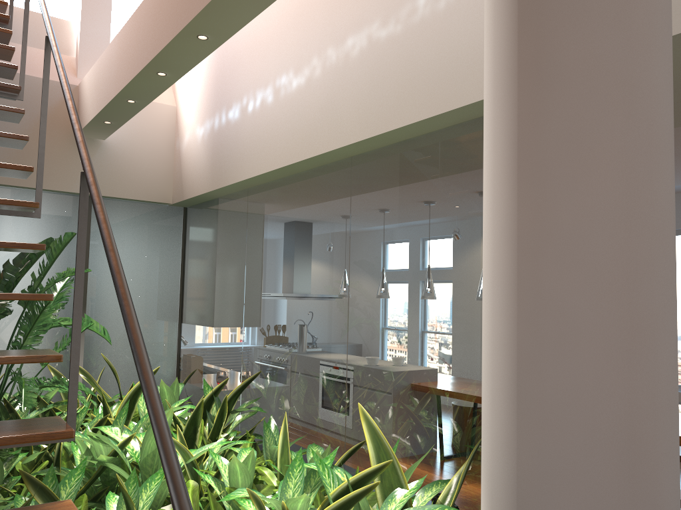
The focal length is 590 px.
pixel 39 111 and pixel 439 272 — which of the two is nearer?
pixel 439 272

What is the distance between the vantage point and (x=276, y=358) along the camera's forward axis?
11.8ft

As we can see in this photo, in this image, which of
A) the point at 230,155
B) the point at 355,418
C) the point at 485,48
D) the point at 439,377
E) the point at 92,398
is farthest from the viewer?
the point at 92,398

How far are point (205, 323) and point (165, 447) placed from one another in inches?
144

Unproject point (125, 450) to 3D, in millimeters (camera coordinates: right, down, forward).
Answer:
(-953, 867, 2612)

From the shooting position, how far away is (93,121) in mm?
4091

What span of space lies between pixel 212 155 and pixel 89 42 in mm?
1453

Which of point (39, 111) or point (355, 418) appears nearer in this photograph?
point (355, 418)

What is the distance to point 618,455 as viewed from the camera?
90 cm

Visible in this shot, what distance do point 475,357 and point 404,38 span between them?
1387mm

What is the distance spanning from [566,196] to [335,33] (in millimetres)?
2338

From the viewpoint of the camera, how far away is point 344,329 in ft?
9.96

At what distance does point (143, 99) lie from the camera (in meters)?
3.60

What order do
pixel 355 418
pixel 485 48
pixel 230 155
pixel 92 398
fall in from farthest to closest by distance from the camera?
1. pixel 92 398
2. pixel 230 155
3. pixel 355 418
4. pixel 485 48

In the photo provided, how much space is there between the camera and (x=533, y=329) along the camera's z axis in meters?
0.96

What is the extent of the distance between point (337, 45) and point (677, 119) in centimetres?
159

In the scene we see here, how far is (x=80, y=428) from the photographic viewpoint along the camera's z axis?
4007 mm

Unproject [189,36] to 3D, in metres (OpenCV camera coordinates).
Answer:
(-0.69, -1.00, 2.71)

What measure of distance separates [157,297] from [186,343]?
45 centimetres

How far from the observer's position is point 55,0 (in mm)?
5713

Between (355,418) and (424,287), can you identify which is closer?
(424,287)

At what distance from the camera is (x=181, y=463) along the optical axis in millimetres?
2729

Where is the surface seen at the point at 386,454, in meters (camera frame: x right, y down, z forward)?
(0.16, 0.67, 1.98)
